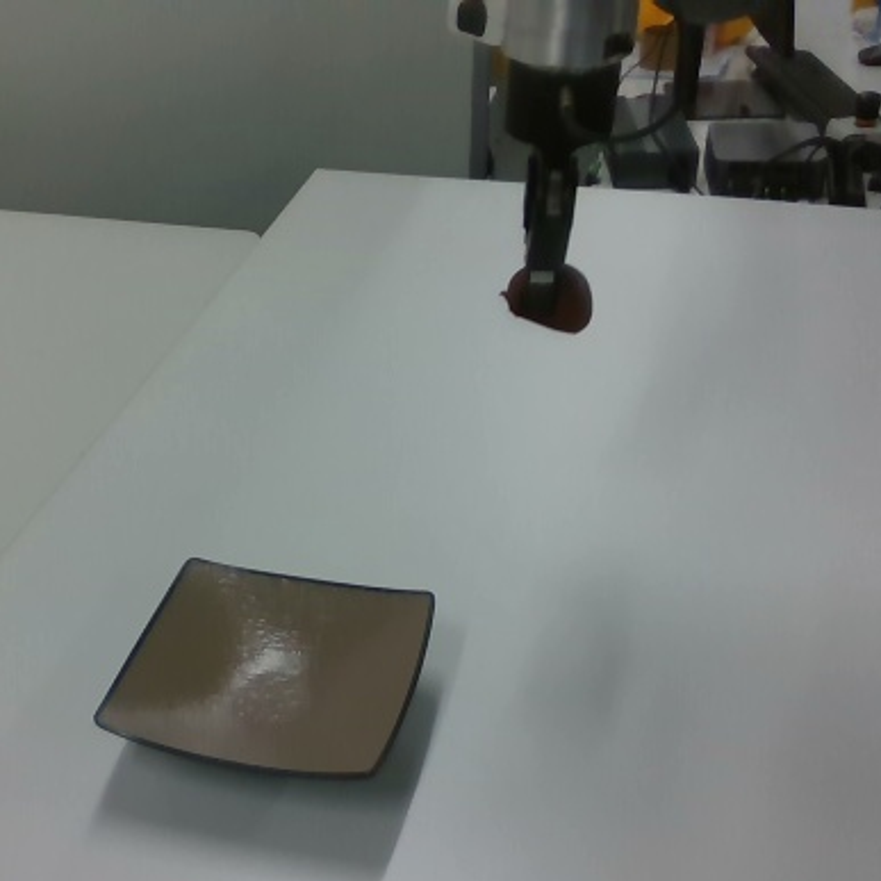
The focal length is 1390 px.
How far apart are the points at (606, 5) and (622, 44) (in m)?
0.03
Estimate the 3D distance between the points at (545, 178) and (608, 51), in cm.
9.1
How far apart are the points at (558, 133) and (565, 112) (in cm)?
1.4
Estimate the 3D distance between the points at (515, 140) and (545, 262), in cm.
8.8
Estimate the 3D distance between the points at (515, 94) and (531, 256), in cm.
10.9
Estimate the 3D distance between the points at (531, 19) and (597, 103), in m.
0.07
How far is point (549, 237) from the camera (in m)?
0.95
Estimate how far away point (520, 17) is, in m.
0.90
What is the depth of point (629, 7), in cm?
88.9
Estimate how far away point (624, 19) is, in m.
0.89
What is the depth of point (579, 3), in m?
0.88
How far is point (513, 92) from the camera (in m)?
0.94
